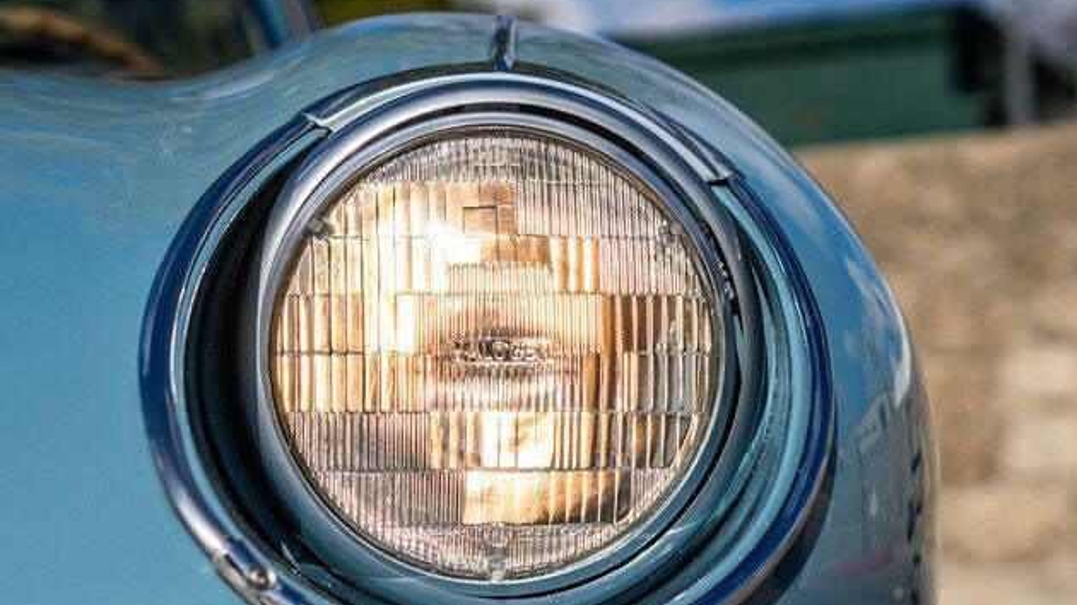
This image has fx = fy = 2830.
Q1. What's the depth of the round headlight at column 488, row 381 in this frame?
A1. roughly 42.5 inches

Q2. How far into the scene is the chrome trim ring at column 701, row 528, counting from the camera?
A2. roughly 42.7 inches

